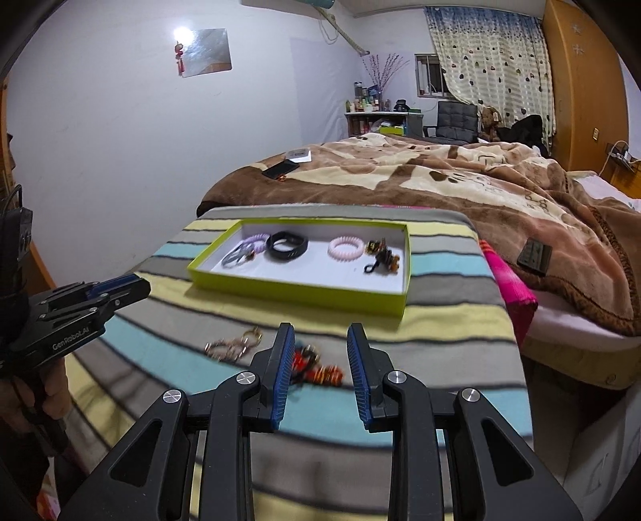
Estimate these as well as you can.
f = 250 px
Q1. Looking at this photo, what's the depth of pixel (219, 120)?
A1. ~139.7cm

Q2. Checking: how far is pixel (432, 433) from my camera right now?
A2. ~5.1cm

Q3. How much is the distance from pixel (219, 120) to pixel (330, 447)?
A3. ~185.1cm

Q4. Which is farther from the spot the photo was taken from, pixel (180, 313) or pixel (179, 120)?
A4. pixel (179, 120)

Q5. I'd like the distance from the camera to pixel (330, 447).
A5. ~14.5cm

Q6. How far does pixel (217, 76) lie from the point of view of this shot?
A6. ~121.4cm

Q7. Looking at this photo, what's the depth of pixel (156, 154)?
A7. ~117.1cm

